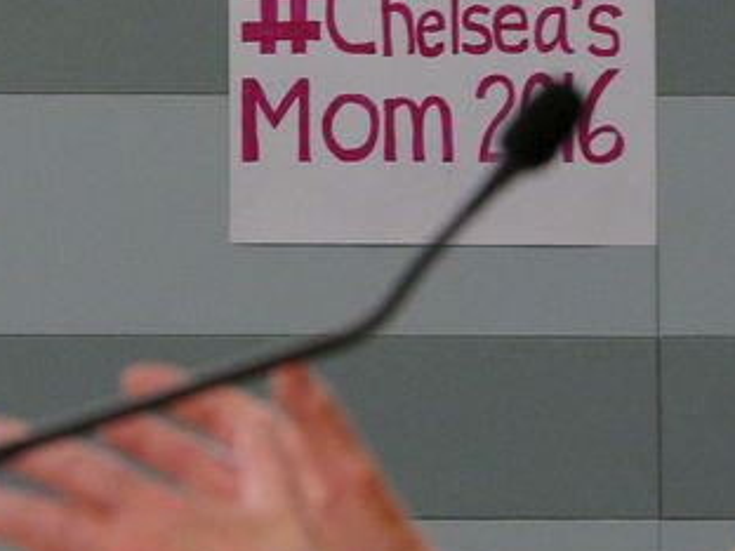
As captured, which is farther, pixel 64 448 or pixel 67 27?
pixel 67 27

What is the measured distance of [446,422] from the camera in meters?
6.90

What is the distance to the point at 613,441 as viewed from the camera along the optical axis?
22.7ft

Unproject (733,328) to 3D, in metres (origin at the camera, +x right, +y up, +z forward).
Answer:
(0.47, -0.07, 6.94)

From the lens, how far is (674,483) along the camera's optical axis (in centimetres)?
692

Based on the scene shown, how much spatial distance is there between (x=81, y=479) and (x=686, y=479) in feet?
16.5

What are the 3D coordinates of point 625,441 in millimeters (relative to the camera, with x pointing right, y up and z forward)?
(327, -210, 6919)

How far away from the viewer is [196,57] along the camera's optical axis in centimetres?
691

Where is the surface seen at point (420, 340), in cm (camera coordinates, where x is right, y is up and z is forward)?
(7, -8, 691)

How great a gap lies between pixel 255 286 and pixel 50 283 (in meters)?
0.26

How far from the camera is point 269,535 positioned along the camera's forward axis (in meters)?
1.91

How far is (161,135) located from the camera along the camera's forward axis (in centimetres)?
690

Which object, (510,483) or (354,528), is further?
(510,483)

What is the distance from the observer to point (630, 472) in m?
6.92

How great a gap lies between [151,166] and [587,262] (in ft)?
1.86

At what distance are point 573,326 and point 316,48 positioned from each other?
0.48 m

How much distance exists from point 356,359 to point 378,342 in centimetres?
4

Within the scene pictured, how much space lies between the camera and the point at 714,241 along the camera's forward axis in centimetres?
696

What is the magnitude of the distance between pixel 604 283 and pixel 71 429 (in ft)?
16.4

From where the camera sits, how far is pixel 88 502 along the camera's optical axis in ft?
6.31

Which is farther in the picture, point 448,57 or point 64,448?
point 448,57
